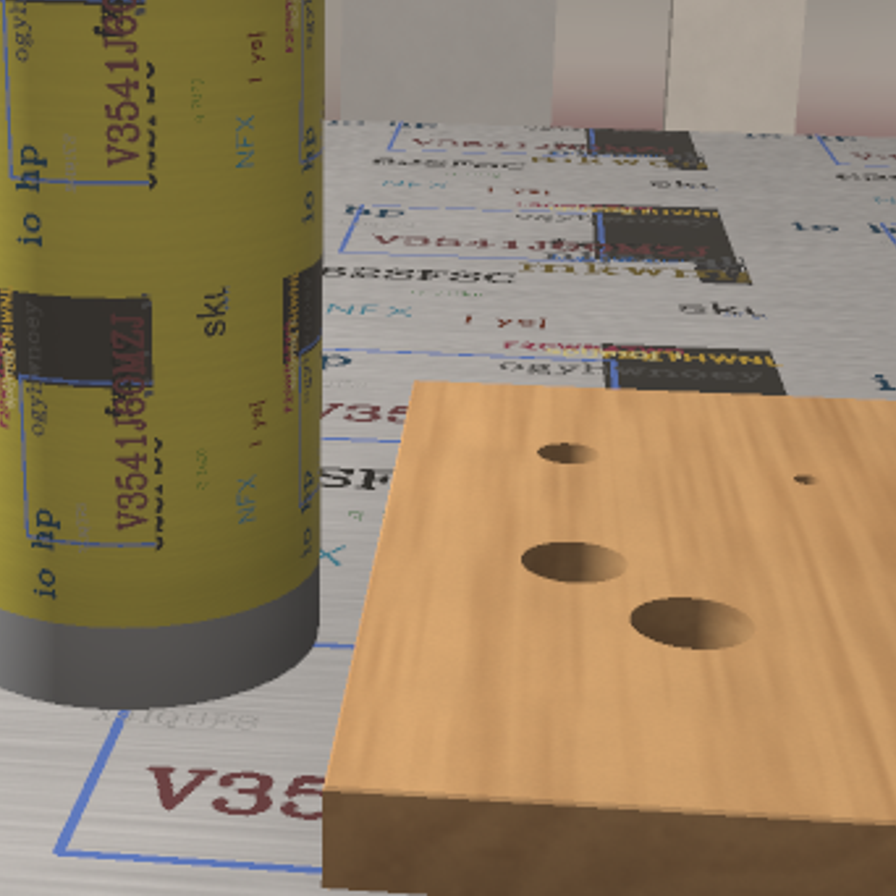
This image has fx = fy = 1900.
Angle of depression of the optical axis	19 deg
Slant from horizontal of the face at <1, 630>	90 deg
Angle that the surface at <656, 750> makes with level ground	0 deg
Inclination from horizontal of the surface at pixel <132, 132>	90 deg
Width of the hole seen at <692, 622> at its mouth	21 mm
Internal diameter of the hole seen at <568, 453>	13 mm
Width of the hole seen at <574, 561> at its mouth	19 mm
